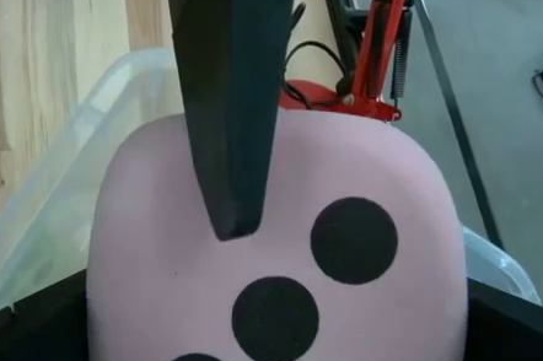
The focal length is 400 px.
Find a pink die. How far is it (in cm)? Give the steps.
Position in the image: (285, 327)
Endpoints: (89, 268), (463, 268)
Size in pixels = 463 - 89 = 374 px
Real size ≈ 7.0 cm
Depth = focal length · real size / size in pixels = 400 · 7.0 / 374 = 7.5 cm
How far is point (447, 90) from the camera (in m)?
1.936
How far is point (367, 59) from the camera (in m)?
0.311
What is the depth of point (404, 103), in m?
1.794
